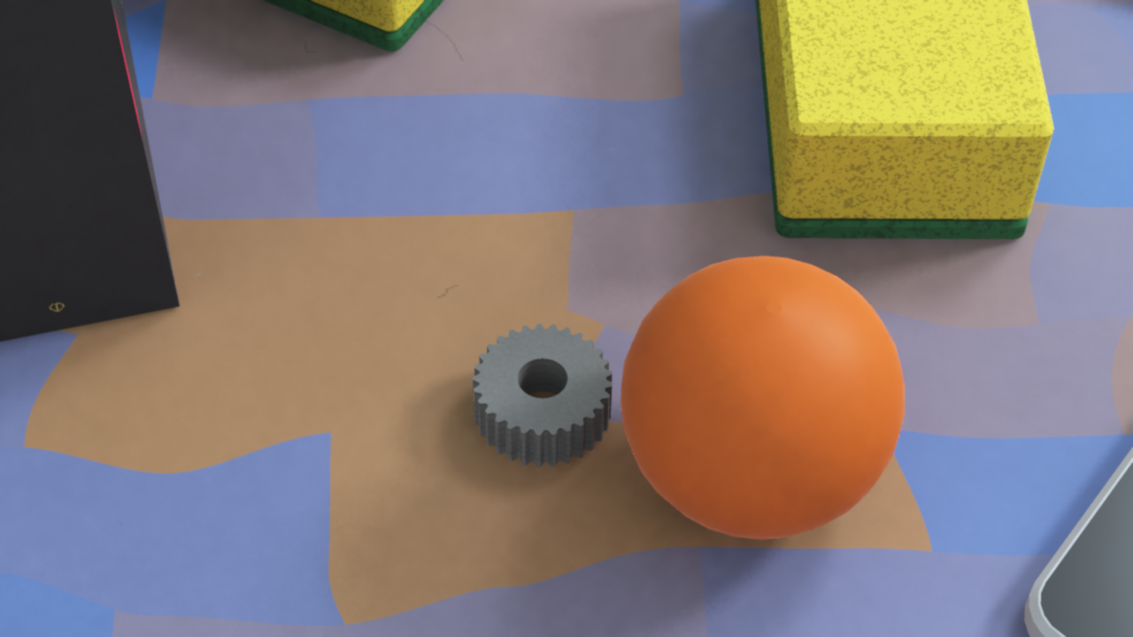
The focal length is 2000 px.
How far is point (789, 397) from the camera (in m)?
0.374
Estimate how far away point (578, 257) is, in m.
0.462
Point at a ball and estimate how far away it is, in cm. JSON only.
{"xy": [762, 397], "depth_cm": 37.4}
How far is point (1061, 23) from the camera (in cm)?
51.3
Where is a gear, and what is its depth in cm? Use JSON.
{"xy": [543, 418], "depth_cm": 41.9}
